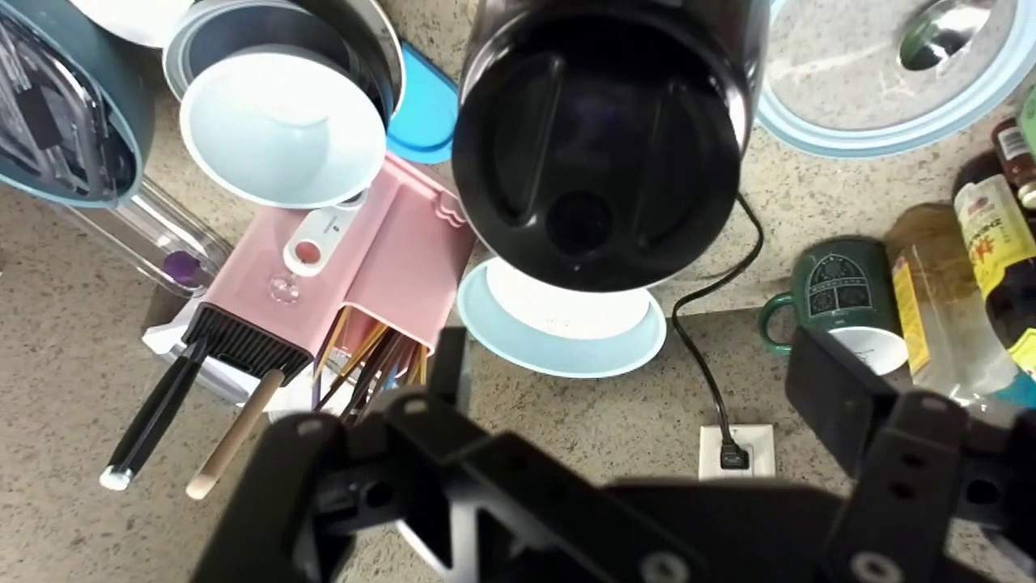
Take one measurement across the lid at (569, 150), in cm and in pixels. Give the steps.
Real size ≈ 11.3 cm
Edges: (455, 141), (739, 165)
Size in pixels = √((739 - 455)² + (165 - 141)²) = 285 px
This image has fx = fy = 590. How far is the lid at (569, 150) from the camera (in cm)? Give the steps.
Depth = focal length · real size / size in pixels = 590 · 11.3 / 285 = 23.4 cm
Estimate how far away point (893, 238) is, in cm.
54.9
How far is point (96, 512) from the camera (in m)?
0.712
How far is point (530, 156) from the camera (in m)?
0.232
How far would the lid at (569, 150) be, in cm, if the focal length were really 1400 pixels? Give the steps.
Depth = focal length · real size / size in pixels = 1400 · 11.3 / 285 = 55.5 cm
